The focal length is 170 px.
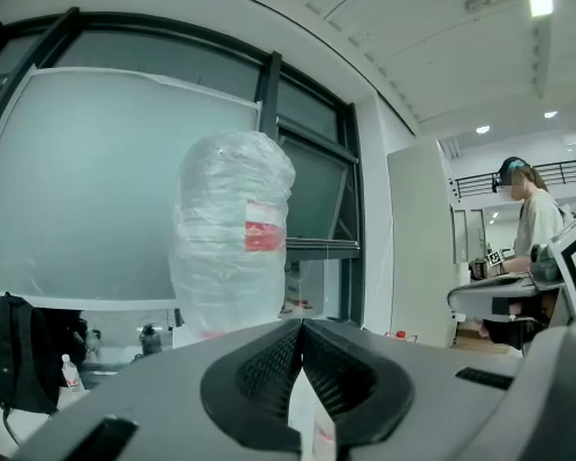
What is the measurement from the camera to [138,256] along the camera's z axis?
0.677 meters

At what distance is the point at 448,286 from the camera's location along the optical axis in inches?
32.46

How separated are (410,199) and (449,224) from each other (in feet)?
1.092

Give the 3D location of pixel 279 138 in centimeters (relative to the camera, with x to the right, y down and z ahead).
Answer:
(-6.2, -61.3, 108.3)

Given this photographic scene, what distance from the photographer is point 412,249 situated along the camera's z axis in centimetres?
105.5

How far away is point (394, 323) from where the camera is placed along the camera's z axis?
1.082 meters

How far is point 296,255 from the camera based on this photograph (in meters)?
1.069

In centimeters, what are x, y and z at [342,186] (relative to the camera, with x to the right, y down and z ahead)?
(51.4, -42.1, 156.0)

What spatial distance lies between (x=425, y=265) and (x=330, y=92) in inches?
70.92

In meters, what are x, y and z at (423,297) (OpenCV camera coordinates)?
(0.916, 0.464, 0.946)

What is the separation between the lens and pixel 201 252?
29.2 centimetres

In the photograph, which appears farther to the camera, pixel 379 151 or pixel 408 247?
pixel 379 151

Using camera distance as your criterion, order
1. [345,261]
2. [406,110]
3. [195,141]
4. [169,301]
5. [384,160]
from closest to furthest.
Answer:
[169,301] < [195,141] < [384,160] < [345,261] < [406,110]

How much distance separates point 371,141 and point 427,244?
104.7 centimetres

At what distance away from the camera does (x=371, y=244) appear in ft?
4.410

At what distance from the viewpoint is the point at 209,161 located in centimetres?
30.6

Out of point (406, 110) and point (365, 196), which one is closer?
point (365, 196)

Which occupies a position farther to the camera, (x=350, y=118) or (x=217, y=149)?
(x=350, y=118)

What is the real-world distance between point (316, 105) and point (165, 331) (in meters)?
2.174

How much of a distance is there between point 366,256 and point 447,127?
2306 mm

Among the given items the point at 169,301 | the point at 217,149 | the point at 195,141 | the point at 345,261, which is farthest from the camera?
the point at 345,261

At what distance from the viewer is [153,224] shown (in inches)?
28.65

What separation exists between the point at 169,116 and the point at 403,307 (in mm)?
1929
